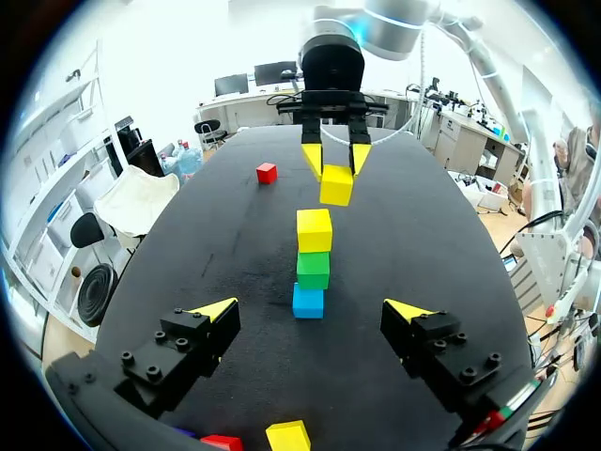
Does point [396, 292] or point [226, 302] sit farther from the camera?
point [396, 292]
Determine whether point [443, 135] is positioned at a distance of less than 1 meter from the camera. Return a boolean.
False
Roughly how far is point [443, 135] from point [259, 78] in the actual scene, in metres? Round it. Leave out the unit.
2.60
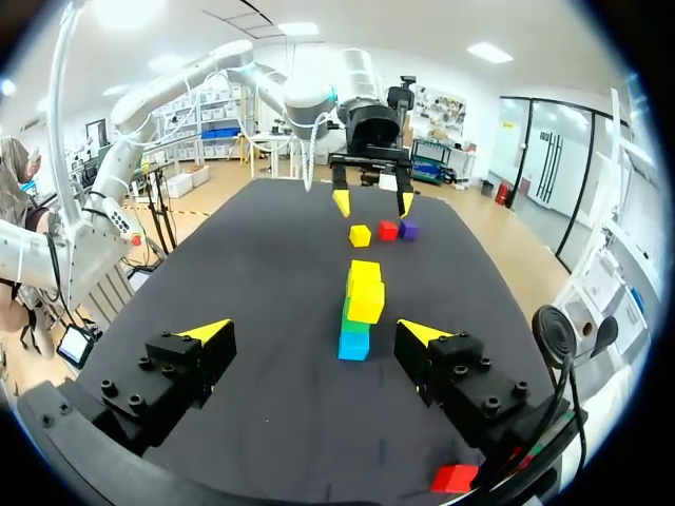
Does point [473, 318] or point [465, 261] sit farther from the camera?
point [465, 261]
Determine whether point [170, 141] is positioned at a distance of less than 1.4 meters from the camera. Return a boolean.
False
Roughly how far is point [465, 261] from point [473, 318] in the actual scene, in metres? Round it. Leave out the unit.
0.16
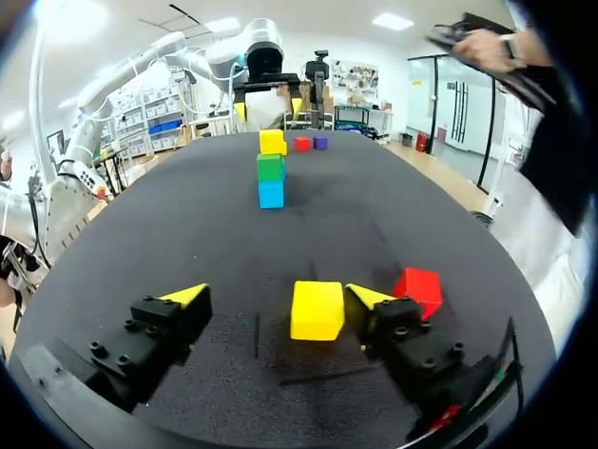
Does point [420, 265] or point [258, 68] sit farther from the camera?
point [258, 68]
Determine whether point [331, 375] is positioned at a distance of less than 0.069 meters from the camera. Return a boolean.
False
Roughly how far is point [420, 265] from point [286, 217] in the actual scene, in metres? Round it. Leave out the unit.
0.16
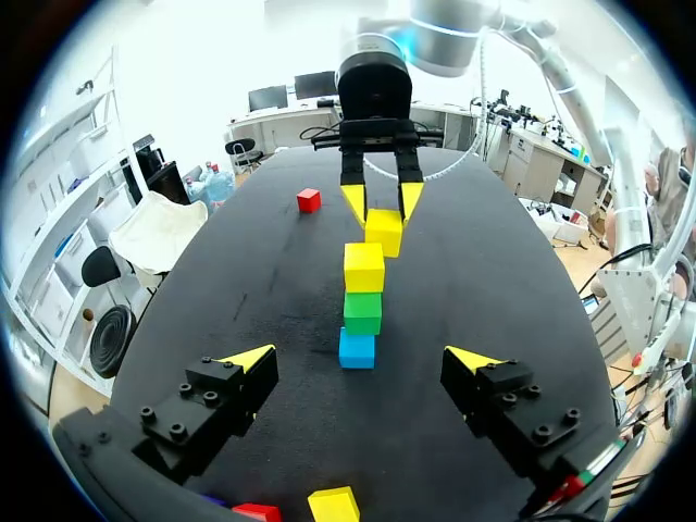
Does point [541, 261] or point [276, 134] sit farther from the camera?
point [276, 134]
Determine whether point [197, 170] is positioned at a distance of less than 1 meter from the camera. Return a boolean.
False
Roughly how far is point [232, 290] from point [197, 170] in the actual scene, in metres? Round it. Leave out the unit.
2.33
